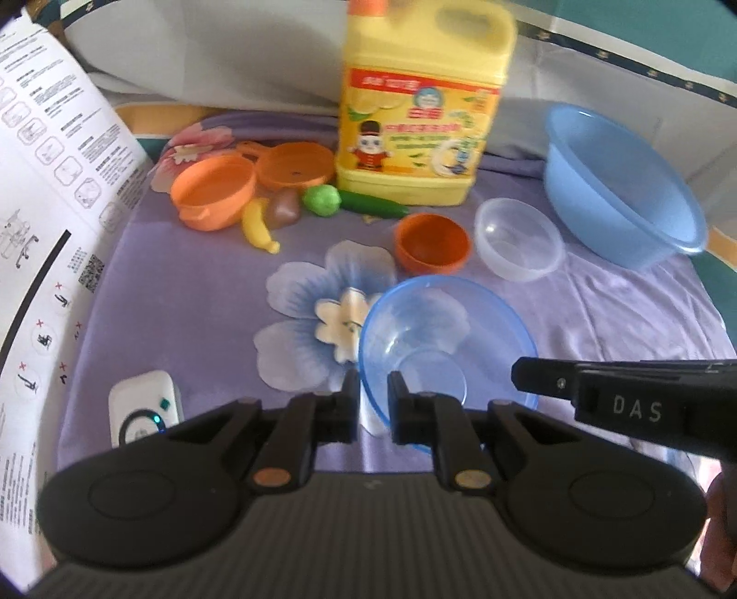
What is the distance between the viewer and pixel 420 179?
32.8 centimetres

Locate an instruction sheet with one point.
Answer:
(41, 194)

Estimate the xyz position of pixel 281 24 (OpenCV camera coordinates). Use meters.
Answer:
(-0.102, -0.310, 0.290)

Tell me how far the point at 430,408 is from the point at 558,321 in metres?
0.246

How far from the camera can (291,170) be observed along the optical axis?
0.356 metres

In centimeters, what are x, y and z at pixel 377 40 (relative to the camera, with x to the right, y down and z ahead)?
(0.5, -20.3, 21.7)

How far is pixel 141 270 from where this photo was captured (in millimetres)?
274

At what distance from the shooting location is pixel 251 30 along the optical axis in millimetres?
290

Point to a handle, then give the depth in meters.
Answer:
(193, 211), 0.282 meters

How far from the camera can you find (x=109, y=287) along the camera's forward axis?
258 millimetres

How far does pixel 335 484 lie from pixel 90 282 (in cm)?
38.3

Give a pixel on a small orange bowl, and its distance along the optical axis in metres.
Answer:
(431, 242), 0.306 metres

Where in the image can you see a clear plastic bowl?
(518, 244)

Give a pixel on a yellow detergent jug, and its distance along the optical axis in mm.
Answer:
[421, 106], 266 mm

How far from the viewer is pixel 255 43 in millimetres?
301

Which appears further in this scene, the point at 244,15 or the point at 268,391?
the point at 244,15

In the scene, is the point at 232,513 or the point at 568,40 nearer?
the point at 232,513

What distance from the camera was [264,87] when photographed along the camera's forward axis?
1.106 feet

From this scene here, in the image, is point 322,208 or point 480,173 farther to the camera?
point 480,173

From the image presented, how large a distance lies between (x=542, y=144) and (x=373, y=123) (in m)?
0.281

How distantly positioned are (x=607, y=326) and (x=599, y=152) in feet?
1.005

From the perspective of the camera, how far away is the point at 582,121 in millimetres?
384

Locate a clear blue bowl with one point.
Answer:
(444, 339)
